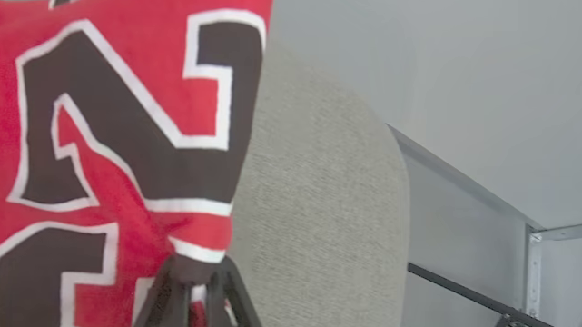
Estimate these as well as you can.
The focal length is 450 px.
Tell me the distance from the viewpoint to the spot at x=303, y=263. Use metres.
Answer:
I'd estimate 0.285m.
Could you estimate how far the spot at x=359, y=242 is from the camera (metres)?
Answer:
Looks like 0.327m.
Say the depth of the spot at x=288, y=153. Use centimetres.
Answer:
Maybe 30.9cm.
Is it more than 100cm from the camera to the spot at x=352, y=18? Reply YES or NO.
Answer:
NO.
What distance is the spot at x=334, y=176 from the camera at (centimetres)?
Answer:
Somewhere near 33.4cm.
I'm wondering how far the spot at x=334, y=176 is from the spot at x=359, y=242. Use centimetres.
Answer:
Estimated: 4.9cm.
